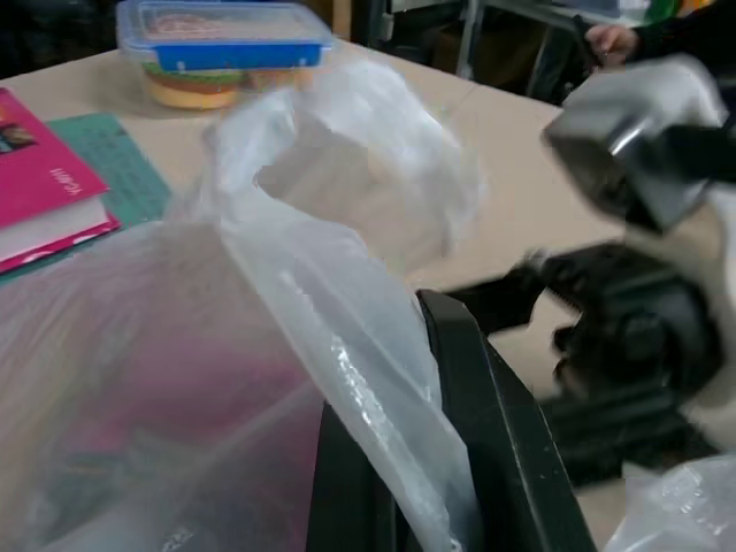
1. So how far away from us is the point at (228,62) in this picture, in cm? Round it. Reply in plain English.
The range from the camera to the point at (228,62) is 42 cm.
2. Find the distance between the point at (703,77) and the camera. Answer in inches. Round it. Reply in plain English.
Measured from the camera, the point at (703,77) is 4 in away.
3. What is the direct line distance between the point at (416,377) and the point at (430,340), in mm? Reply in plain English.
The distance from the point at (416,377) to the point at (430,340) is 9 mm.
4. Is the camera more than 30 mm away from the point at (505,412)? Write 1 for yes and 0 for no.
1
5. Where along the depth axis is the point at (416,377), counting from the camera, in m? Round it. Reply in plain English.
In this image, the depth of the point at (416,377) is roughly 0.06 m.
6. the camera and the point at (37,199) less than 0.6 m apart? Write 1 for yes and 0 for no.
1
